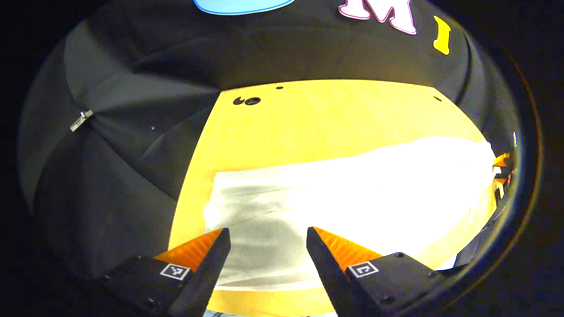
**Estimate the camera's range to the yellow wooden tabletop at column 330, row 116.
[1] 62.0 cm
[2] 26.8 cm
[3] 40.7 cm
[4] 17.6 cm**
3

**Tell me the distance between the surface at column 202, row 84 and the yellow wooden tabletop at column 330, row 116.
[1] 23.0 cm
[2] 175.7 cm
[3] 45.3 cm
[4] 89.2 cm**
3

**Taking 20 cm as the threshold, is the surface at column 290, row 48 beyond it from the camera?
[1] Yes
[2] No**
1

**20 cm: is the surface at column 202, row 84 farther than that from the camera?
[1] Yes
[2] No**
1

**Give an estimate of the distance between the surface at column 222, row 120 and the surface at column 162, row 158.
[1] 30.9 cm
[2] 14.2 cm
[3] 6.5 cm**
1

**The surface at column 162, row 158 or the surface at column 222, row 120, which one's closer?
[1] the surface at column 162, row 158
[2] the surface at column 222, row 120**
2

